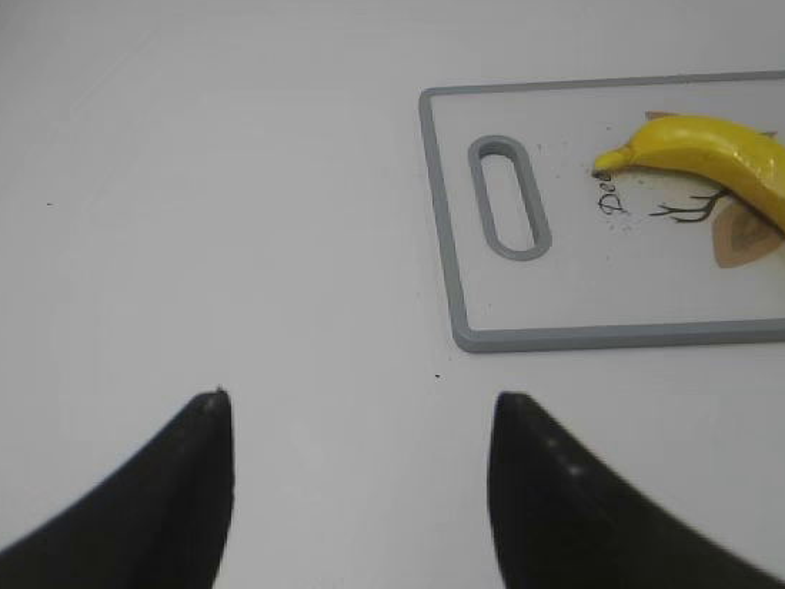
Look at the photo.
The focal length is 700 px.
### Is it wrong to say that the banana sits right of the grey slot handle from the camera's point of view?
no

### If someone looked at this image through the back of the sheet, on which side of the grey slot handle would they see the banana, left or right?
left

